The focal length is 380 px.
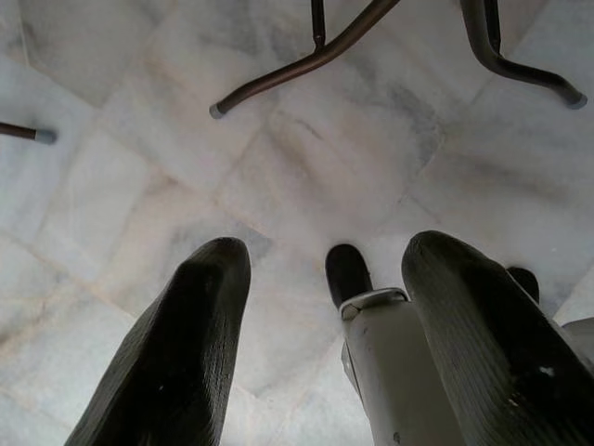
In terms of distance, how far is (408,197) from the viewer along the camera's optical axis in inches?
26.08

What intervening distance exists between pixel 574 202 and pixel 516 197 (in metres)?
0.094

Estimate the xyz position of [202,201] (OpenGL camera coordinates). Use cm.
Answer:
(-17.8, 4.2, -68.6)

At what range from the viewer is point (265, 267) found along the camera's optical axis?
26.58 inches

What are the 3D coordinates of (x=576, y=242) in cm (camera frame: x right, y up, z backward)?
(46.5, -3.0, -63.9)

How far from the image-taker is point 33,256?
700 millimetres

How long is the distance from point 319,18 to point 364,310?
17.08 inches

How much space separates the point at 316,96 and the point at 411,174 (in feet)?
0.718

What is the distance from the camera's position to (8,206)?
70.7cm

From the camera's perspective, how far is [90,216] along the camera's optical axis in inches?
27.41

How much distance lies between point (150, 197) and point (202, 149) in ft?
0.425

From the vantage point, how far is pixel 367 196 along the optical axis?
26.29 inches

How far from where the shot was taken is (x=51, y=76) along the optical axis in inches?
28.21

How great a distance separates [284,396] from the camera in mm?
666
